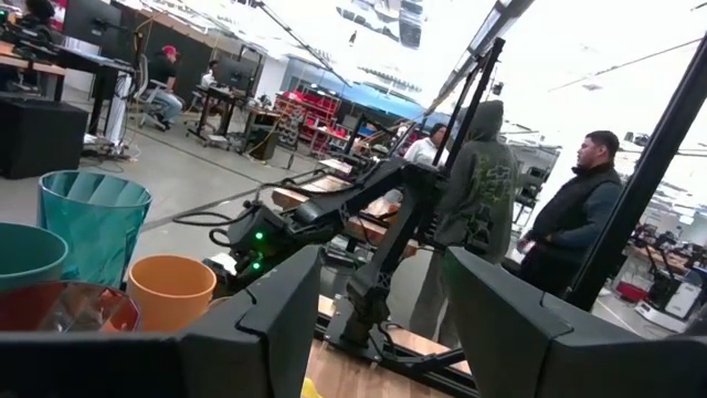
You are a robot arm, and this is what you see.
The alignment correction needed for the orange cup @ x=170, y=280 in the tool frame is 20.6 centimeters left and 15.0 centimeters down.
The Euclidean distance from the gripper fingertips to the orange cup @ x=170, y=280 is 34.0 centimeters.
